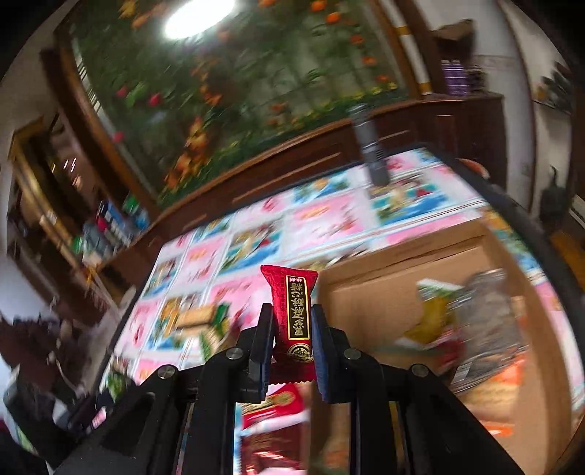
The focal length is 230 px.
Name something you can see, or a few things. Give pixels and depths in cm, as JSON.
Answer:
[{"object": "red snack bar", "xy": [294, 318], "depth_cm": 10.9}, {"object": "cardboard box", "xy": [377, 300], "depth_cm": 21.8}]

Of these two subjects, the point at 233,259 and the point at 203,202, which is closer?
the point at 233,259

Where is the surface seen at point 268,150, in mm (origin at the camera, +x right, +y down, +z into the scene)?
(-111, -547, 1116)

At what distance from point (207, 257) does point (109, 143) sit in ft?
4.318

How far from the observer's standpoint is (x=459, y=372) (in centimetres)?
9.8

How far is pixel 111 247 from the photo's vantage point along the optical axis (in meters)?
1.383

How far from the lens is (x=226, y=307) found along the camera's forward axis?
0.317 meters

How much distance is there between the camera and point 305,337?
10.3 cm

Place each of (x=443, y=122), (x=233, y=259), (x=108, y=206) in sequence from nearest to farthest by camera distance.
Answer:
(x=233, y=259) < (x=443, y=122) < (x=108, y=206)

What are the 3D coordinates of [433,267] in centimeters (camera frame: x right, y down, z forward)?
(15.8, 1.6, 21.0)

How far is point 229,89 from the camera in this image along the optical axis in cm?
92.4

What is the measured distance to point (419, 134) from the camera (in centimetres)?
97.2

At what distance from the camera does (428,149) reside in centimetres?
38.7

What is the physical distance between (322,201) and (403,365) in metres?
0.332

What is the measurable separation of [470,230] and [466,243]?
0.017 m

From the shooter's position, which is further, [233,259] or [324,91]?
[324,91]

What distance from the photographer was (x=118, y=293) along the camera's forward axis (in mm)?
1637

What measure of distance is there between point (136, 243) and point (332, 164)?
1344 millimetres
